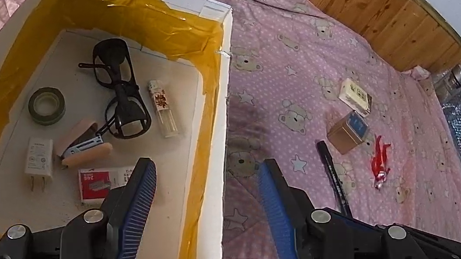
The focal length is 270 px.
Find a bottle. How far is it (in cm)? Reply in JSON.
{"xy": [168, 127], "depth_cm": 32.7}
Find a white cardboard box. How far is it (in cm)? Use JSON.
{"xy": [5, 202], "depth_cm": 20.6}
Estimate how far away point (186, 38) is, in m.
0.360
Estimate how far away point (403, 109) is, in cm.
54.7
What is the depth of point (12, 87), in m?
0.237
